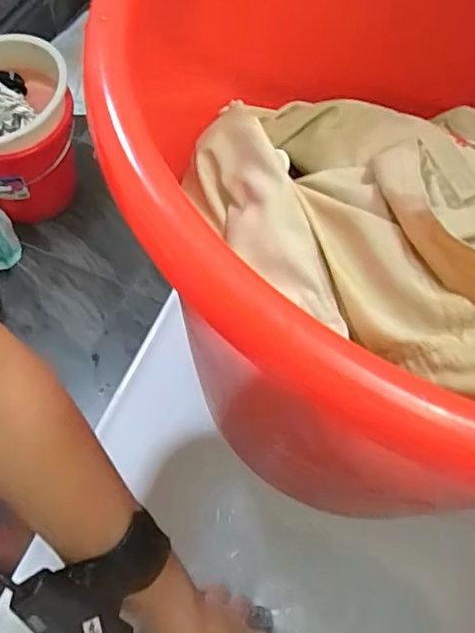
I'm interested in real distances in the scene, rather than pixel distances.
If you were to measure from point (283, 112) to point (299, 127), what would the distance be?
20 mm

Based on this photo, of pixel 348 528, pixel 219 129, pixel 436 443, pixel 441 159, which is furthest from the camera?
pixel 348 528

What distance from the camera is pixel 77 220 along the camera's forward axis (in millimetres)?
1575

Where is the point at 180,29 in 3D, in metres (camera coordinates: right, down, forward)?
(-0.033, -0.165, 0.312)

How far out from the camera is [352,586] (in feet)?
1.69

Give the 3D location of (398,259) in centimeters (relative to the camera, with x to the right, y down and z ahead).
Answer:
(6.9, -2.5, 25.1)

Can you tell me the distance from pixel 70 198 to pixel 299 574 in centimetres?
133.8

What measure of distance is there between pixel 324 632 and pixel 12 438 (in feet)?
1.16

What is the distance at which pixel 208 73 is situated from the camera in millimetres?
353

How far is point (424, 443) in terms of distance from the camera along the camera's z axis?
5.84 inches

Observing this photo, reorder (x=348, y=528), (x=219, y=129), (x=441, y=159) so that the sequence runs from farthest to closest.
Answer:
(x=348, y=528) → (x=441, y=159) → (x=219, y=129)

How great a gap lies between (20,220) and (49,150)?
0.31 metres

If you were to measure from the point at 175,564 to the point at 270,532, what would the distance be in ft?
0.58

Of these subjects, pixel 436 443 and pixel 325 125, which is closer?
pixel 436 443

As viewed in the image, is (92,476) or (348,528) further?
(348,528)

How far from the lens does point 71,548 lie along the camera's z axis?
345mm

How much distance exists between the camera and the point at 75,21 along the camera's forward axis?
2.00 meters

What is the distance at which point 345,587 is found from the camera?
1.699ft

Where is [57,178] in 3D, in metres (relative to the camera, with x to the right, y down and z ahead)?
(-0.521, -0.400, 1.573)

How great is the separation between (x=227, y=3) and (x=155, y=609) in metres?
0.37

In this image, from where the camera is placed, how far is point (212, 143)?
28.5 centimetres

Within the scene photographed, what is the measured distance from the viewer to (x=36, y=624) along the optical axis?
332mm

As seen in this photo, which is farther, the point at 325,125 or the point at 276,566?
the point at 276,566
